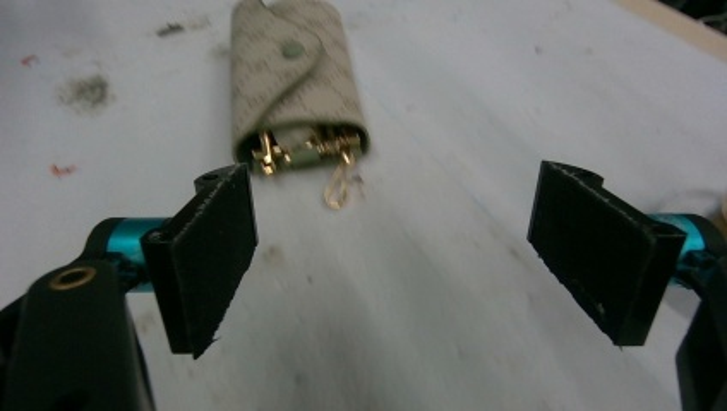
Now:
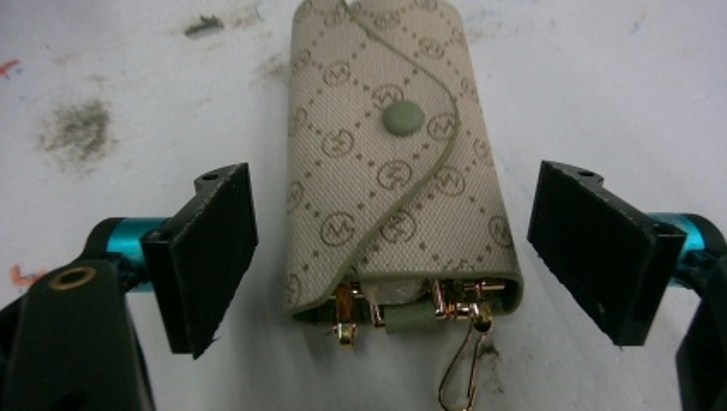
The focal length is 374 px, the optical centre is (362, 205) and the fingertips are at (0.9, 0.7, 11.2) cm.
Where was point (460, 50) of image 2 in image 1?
[333, 25]
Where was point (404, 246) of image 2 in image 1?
[294, 107]
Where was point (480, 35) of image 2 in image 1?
[357, 26]
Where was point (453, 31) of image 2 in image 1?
[330, 16]
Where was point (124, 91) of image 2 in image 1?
[117, 69]
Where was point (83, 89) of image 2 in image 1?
[86, 69]
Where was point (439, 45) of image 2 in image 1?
[319, 21]
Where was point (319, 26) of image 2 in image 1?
[246, 14]
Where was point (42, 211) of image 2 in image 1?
[67, 136]
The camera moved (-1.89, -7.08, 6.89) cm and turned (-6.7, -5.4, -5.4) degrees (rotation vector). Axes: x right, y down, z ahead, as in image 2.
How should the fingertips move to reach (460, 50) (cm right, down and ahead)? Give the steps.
In image 1: (333, 25)
Lens distortion: small
Corrected for the turn = (333, 25) rotated by (6.7, 5.4, 5.4) degrees = (388, -33)
Disparity in y = -33 - 50 = -83 px
Pixels from centre = -33 - 205 = -238 px
Depth = (focal length × move down - pixels from centre × move ahead) / disparity = (374 × (-7.08) - (-238) × 6.89) / (-83) = (-2647.92 - (-1639.82)) / (-83) = -1008.1 / (-83) = 12.1 cm
Right of the camera = (x - centre x) × depth / focal length = (460 - 362) × 12.1 / 374 = 3.2 cm
Down from the camera = (y - centre y) × depth / focal length = (50 - 205) × 12.1 / 374 = -5.0 cm
Offset = (right, down, depth) - fingertips = (3.2, -5.0, 12.1) - (0.9, 0.7, 11.2) = (2.3, -5.7, 0.9) cm
If I closed now, would that point be between the fingertips? no
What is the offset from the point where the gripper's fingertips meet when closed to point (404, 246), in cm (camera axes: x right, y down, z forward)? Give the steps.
In image 1: (294, 107)
Lens distortion: small
Corrected for the turn = (294, 107) rotated by (6.7, 5.4, 5.4) degrees = (340, 55)
Disparity in y = 55 - 246 = -191 px
Pixels from centre = 55 - 205 = -150 px
Depth = (focal length × move down - pixels from centre × move ahead) / disparity = (374 × (-7.08) - (-150) × 6.89) / (-191) = (-2647.92 - (-1033.5)) / (-191) = -1614.42 / (-191) = 8.5 cm
Right of the camera = (x - centre x) × depth / focal length = (404 - 362) × 8.5 / 374 = 1.0 cm
Down from the camera = (y - centre y) × depth / focal length = (246 - 205) × 8.5 / 374 = 0.9 cm
Offset = (right, down, depth) - fingertips = (1.0, 0.9, 8.5) - (0.9, 0.7, 11.2) = (0.1, 0.2, -2.7) cm
If I closed now, would that point be between the fingertips? maybe
